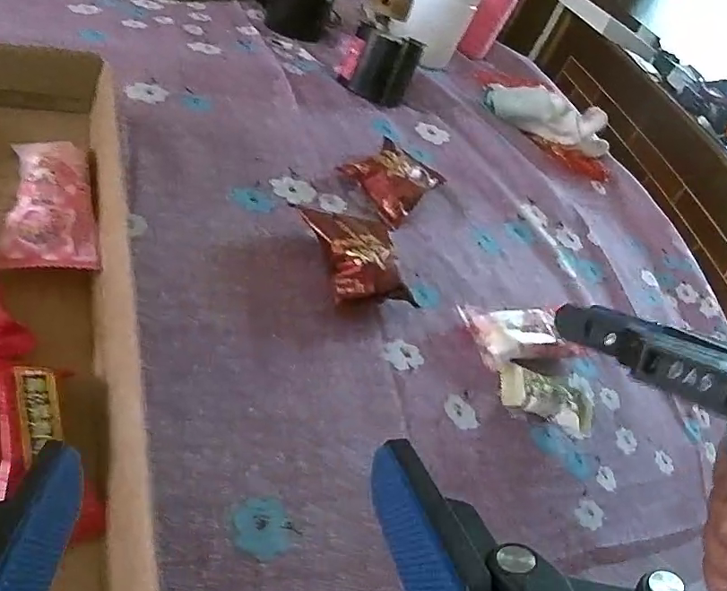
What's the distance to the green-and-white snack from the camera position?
About 27.3 cm from the camera.
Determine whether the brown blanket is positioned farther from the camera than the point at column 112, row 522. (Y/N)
I don't see the brown blanket anywhere in the frame.
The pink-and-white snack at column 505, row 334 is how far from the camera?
29.8 cm, roughly.
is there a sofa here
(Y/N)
N
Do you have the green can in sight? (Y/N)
N
